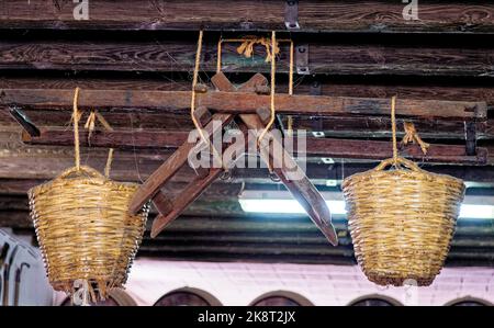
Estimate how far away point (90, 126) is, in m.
3.480
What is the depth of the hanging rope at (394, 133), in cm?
328.1
